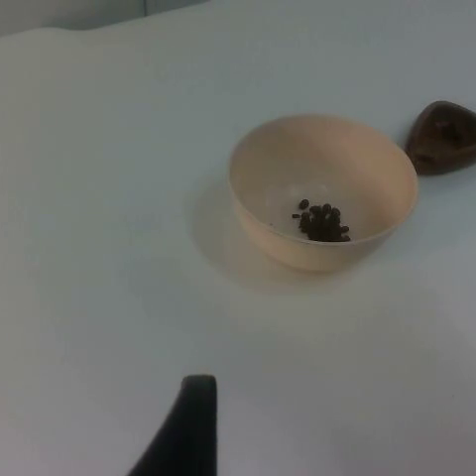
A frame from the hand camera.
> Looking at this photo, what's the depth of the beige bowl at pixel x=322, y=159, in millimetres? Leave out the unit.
531
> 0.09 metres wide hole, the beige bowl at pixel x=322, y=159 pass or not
no
